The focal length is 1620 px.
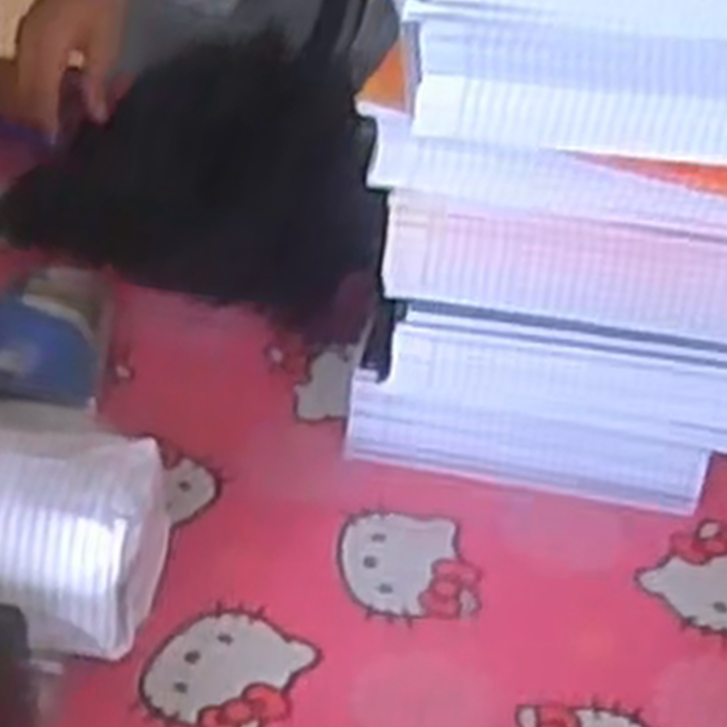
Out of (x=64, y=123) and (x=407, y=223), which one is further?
(x=64, y=123)

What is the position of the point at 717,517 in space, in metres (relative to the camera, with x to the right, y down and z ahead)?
(0.201, 0.088, 0.918)

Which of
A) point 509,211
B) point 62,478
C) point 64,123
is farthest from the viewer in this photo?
point 64,123

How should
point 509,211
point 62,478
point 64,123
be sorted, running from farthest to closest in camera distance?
1. point 64,123
2. point 509,211
3. point 62,478

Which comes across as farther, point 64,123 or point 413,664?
point 64,123

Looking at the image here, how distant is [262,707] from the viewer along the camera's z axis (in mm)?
773

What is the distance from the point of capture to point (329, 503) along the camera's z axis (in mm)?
904

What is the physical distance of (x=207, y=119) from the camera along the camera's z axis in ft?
3.495

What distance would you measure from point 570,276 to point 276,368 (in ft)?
0.729

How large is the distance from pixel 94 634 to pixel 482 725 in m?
0.194

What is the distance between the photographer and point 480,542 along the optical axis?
88.8 centimetres

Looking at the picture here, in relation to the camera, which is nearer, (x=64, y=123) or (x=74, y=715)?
(x=74, y=715)

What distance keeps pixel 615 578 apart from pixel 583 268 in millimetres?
170

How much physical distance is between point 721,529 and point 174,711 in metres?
0.336

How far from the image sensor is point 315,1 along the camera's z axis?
1457mm

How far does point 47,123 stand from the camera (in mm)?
1140

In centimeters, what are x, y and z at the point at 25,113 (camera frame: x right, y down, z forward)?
(-23.7, -17.5, 114.3)

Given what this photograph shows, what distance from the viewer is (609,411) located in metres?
0.885

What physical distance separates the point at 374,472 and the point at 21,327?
8.48 inches

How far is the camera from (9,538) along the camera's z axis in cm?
72.2

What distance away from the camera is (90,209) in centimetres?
107.4

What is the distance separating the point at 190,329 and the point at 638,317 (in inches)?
11.76

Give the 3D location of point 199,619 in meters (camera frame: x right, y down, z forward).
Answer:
(-0.084, 0.130, 0.817)
